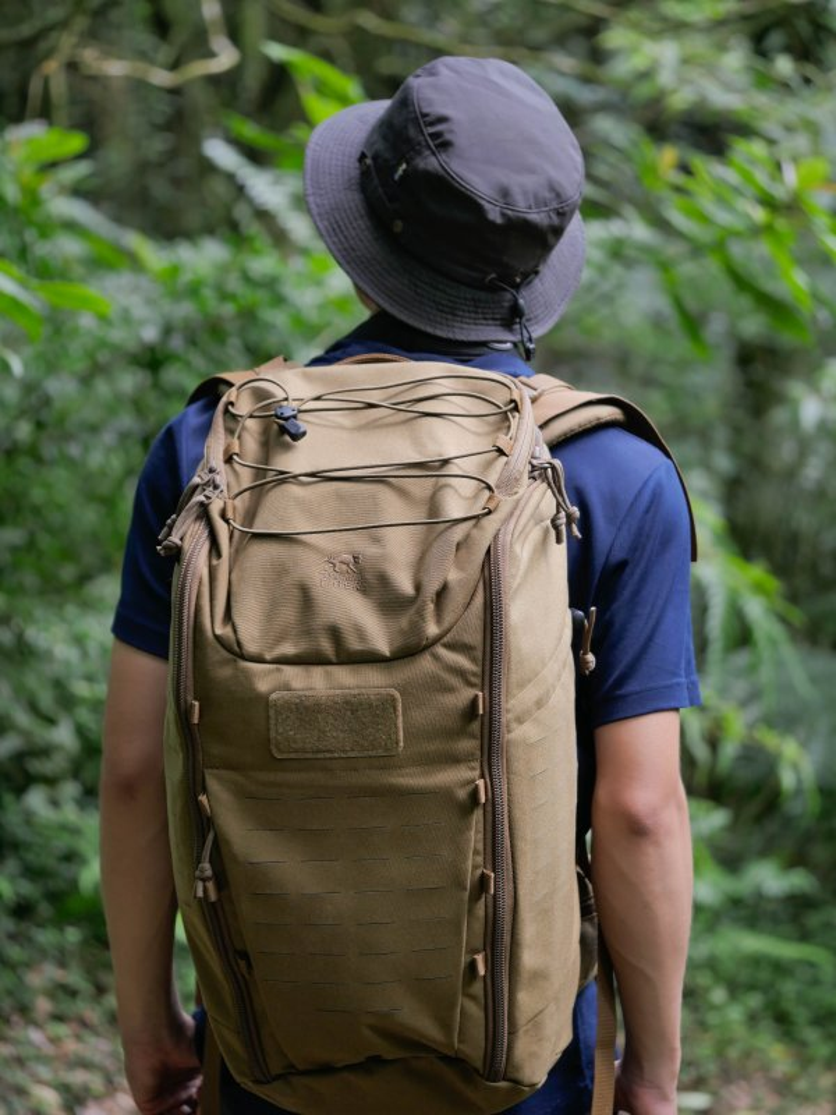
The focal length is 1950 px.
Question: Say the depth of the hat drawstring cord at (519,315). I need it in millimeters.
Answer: The camera is 1702 mm from the hat drawstring cord at (519,315).

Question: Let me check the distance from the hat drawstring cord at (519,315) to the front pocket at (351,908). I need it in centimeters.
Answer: Roughly 53.5 cm.

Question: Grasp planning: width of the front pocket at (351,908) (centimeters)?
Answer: Just about 18.1 cm.

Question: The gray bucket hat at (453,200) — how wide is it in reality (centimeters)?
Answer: Something like 24.9 cm.

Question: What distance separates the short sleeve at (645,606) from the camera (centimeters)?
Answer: 164.7 cm or so.

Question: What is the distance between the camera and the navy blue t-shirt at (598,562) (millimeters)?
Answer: Roughly 1638 mm from the viewpoint.

